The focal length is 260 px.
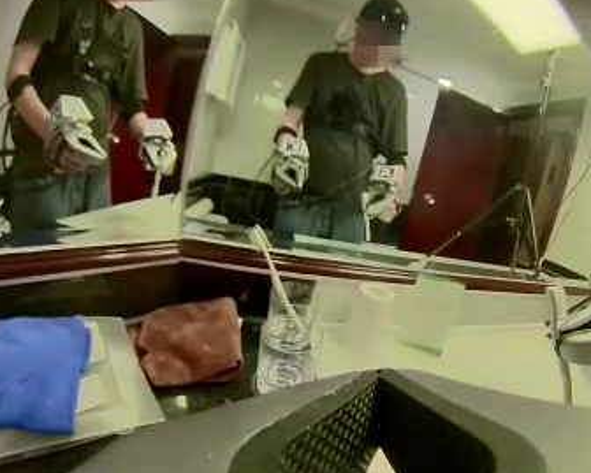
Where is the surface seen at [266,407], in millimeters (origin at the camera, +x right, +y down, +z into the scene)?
(-12, 55, 81)

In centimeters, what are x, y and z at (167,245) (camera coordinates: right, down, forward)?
(-20.4, 1.4, 43.1)

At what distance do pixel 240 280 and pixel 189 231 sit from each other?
0.384 ft

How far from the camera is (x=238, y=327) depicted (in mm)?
404

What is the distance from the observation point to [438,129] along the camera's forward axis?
68.22 inches

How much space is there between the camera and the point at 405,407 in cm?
7.7

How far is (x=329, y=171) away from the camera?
1056mm

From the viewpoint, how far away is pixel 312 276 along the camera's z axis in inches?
18.26

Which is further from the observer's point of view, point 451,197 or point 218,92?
point 451,197

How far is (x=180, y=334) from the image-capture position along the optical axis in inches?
14.44

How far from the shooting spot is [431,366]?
0.390 metres

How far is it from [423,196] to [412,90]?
83.0cm

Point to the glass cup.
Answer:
(284, 347)

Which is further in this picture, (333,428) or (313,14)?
(313,14)

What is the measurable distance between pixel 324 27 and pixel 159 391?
6.858 ft

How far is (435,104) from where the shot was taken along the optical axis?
1.708m

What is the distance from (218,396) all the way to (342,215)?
2.940 feet

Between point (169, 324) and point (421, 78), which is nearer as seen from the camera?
point (169, 324)
